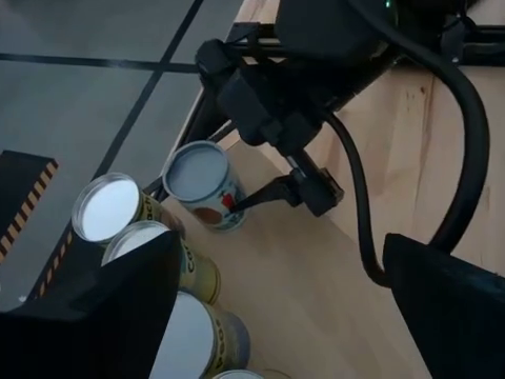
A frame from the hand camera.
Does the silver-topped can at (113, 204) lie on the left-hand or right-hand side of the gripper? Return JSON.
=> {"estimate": "left"}
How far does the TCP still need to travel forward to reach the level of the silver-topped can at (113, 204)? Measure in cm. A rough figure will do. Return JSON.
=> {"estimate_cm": 18}
